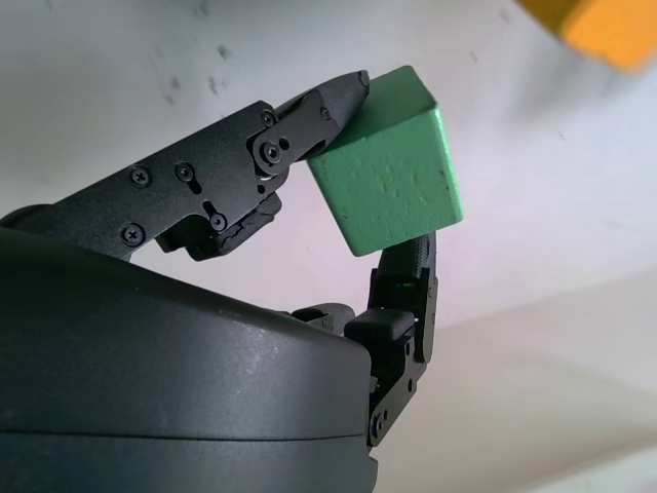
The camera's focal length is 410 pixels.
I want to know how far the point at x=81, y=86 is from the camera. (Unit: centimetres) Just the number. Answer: 19.1
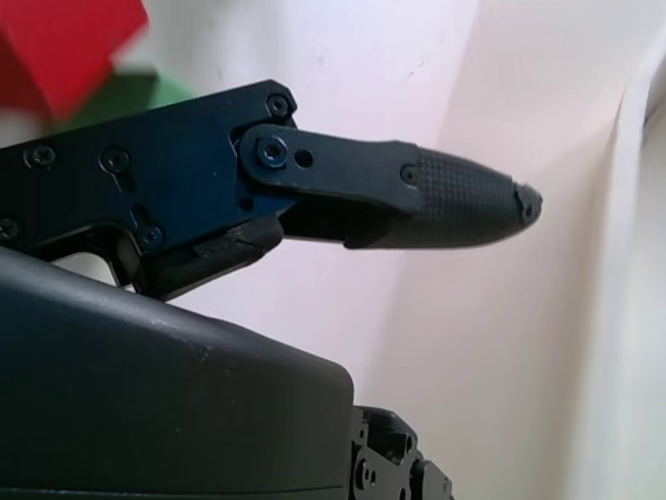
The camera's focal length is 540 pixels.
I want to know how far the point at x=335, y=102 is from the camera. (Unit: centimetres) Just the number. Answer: 41.1
